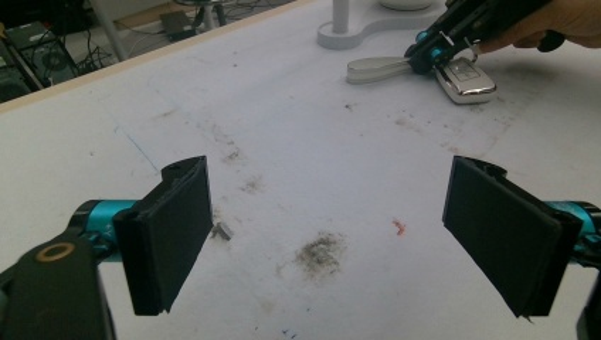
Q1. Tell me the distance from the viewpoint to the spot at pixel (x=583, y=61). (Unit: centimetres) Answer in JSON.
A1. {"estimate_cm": 33.7}

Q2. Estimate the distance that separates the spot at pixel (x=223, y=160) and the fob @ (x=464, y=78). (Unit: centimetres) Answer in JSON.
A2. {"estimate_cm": 23.8}

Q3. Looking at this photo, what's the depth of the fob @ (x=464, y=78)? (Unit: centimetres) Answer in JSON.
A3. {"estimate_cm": 29.4}

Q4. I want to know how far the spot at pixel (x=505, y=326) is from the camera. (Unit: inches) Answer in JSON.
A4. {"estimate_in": 6.1}

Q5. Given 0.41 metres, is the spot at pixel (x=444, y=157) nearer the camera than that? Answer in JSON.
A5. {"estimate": true}

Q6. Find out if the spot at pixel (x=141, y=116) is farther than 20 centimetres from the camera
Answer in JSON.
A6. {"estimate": true}

